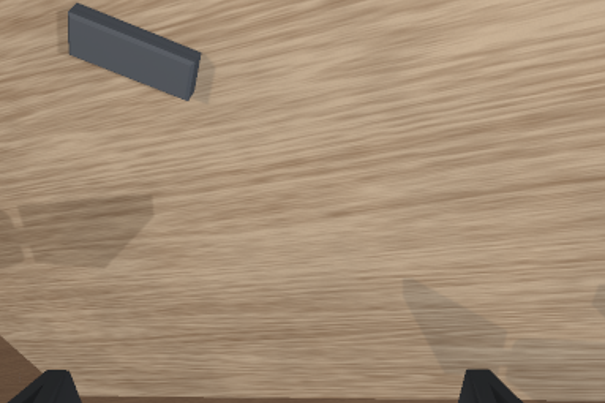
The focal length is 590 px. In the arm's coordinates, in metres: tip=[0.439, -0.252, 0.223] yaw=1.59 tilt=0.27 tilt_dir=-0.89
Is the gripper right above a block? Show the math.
Block: pixel (131, 51)
Going straight down, the gripper lands at: (357, 85)
Error right in the picture ≈ -0.090 m
Error up in the picture ≈ 0.010 m
Picture right, in the arm's axes = (cos(yaw), sin(yaw)) = (cos(1.59), sin(1.59)) = (-0.019, 1.000)
Picture up, in the arm's axes = (-sin(yaw), cos(yaw)) = (-1.000, -0.019)
Move = error right × picture right + error up × picture up = -0.090 × (-0.019, 1.000) + 0.010 × (-1.000, -0.019) = (-0.008, -0.090) m
New position = tip + move = (0.439, -0.252) + (-0.008, -0.090) = (0.431, -0.342) m
Distance to move = √((-0.008)² + (-0.090)²) = 0.090 m
Lined up (within 0.02 m)? 0.090 ≥ 0.02, so no
